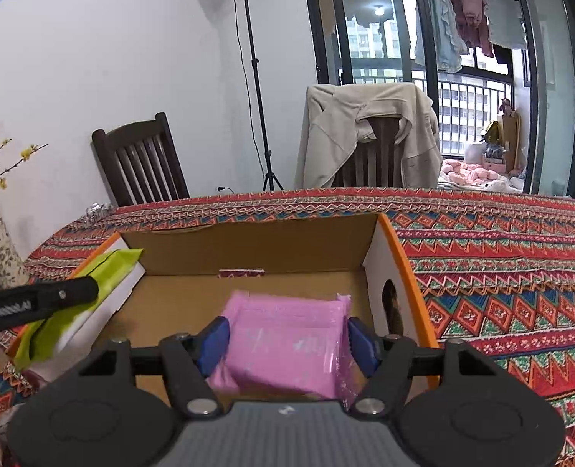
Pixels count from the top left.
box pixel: (248, 243)
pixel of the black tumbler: Not in the image.
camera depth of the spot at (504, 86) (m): 2.57
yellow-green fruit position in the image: Can't see any yellow-green fruit.
